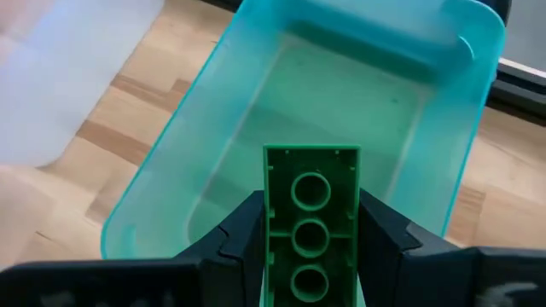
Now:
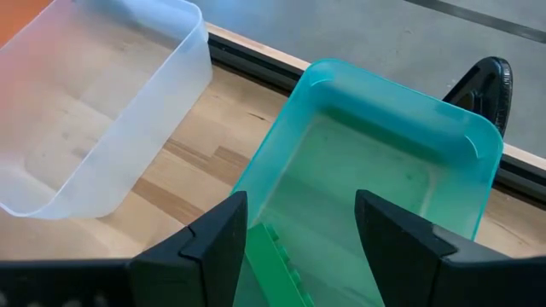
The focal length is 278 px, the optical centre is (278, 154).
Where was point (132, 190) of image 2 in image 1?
[77, 135]
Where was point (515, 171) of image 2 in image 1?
[513, 82]
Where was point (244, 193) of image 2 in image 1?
on the gripper
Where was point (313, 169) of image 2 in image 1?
[286, 97]
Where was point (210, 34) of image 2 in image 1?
out of view
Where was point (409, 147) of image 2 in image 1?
[394, 66]
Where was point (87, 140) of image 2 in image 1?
[19, 82]
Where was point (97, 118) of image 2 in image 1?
[30, 55]
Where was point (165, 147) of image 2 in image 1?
[113, 84]
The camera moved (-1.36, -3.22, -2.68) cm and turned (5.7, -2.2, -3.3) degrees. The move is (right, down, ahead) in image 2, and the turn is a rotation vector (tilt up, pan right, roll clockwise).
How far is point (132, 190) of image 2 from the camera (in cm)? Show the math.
Match in image 1: (77, 135)
Lens distortion: small
With the camera's turn undone = (77, 135) rotated by (-5.7, 2.2, 3.3) degrees = (94, 152)
Shift in x = 94 - 132 = -38 px
Pixels from centre = 94 - 278 = -184 px
Depth = (focal length * move right - pixels from centre * move ahead) / shift = (278 * (-1.36) - (-184) * (-2.68)) / (-38) = (-378.08 - 493.12) / (-38) = -871.2 / (-38) = 22.9 cm
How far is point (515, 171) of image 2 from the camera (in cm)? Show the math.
Match in image 1: (513, 82)
Lens distortion: small
With the camera's turn undone = (513, 82) rotated by (-5.7, 2.2, 3.3) degrees = (530, 123)
Shift in y = 123 - 171 = -48 px
Pixels from centre = 123 - 154 = -31 px
Depth = (focal length * move down - pixels from centre * move ahead) / shift = (278 * (-3.22) - (-31) * (-2.68)) / (-48) = (-895.16 - 83.08) / (-48) = -978.24 / (-48) = 20.4 cm
